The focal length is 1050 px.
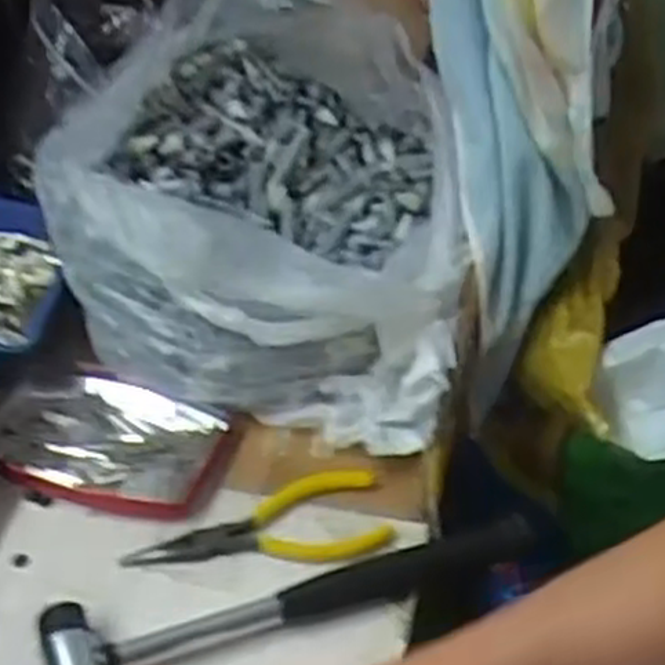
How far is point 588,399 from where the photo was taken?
52.1 cm

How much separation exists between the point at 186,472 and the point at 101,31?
0.30 meters

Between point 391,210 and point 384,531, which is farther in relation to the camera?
point 391,210

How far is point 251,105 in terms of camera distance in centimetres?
63.1

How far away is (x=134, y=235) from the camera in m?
0.52

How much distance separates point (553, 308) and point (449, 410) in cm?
8.8

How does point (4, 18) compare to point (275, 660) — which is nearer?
point (275, 660)

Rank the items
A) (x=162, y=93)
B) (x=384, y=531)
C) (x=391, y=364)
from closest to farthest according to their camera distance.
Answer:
1. (x=384, y=531)
2. (x=391, y=364)
3. (x=162, y=93)

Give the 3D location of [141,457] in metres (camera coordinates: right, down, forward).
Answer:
(-0.099, 0.065, 0.547)

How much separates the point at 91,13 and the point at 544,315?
0.34 m

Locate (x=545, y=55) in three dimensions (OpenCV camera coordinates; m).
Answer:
(0.102, -0.131, 0.503)

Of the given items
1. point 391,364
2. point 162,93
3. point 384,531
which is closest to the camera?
point 384,531

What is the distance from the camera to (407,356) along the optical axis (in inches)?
21.78

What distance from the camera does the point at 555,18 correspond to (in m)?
0.49

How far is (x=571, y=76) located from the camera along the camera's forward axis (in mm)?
509

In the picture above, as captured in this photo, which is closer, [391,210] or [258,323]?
[258,323]

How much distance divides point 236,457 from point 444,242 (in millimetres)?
155

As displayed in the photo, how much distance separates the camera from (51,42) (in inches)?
23.18

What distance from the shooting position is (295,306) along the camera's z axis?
1.691 ft

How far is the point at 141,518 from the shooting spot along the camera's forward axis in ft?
1.68

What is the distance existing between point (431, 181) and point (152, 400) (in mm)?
198

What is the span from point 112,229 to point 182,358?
7.3 cm

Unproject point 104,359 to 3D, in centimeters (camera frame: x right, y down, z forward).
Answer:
(-12.5, 1.5, 58.2)
